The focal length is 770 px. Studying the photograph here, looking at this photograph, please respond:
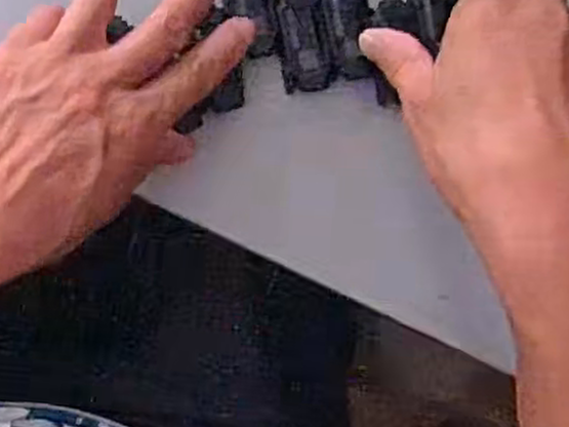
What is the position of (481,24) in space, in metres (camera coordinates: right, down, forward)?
(0.073, -0.074, 0.314)

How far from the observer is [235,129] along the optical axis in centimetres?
36.6

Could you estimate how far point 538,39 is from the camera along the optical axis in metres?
0.307

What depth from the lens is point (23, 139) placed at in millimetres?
282

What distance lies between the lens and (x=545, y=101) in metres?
0.301

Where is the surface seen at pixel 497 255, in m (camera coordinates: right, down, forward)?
(0.076, 0.015, 0.304)

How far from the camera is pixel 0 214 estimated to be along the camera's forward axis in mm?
278

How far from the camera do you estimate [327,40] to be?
367mm

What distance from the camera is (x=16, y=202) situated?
280mm

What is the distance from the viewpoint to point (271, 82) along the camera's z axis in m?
0.366

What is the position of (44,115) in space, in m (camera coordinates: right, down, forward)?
(-0.092, -0.037, 0.282)

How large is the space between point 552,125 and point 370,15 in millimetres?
112

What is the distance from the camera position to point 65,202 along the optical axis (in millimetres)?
289
